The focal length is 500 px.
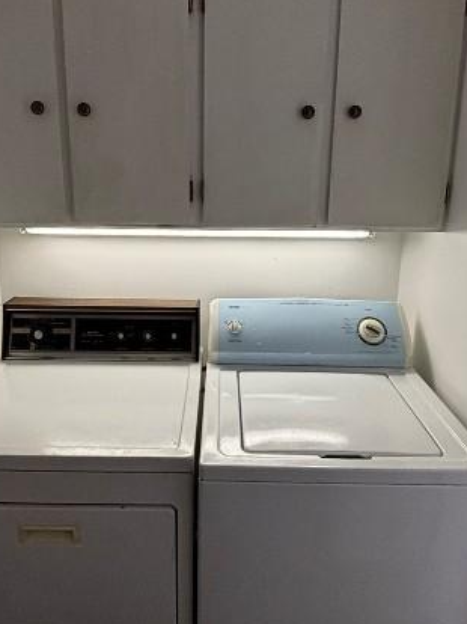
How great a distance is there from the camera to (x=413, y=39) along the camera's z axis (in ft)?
4.54

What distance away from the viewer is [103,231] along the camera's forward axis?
68.2 inches

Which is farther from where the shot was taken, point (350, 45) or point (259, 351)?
point (259, 351)

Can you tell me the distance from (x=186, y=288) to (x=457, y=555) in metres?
1.18

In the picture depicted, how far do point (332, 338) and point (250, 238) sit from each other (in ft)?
1.57

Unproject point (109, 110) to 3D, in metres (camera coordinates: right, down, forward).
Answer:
(-0.37, -0.60, 1.41)

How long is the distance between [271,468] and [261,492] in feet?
0.22

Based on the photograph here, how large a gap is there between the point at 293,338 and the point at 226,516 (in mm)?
671

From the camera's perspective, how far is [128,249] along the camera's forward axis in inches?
74.3

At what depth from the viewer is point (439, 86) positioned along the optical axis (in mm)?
1430

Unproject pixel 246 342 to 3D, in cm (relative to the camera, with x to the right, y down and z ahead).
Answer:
(4, 10, 175)

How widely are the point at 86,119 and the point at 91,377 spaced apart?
0.82m

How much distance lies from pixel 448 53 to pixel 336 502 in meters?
1.27

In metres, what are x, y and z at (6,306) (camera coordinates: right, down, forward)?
(-0.80, -0.03, 1.73)

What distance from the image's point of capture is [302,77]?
55.4 inches

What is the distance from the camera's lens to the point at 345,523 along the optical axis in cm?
128

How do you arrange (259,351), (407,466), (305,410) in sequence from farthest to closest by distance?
(259,351) > (305,410) > (407,466)

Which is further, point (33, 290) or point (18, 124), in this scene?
point (33, 290)

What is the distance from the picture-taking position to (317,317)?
70.2 inches

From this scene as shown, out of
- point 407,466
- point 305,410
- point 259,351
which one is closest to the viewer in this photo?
point 407,466

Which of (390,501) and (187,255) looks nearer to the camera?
(390,501)

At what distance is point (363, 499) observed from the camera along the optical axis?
1.26 m

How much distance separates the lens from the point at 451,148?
1499 millimetres
